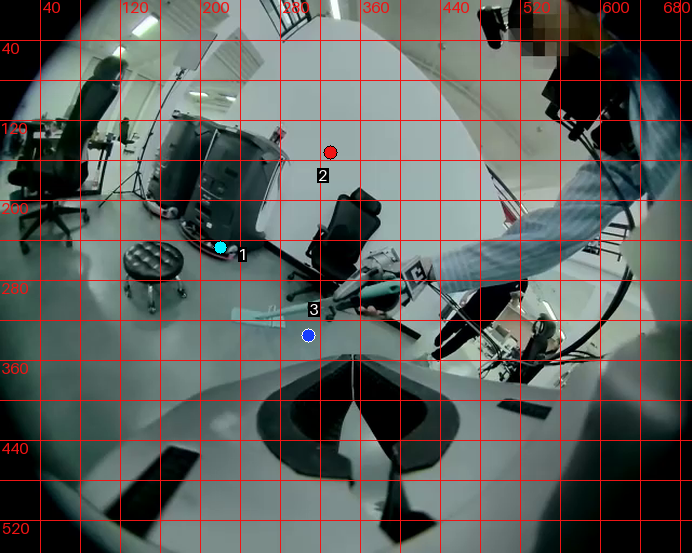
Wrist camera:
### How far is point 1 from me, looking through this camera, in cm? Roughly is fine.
122

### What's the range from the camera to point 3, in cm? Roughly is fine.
120

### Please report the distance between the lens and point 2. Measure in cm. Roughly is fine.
155

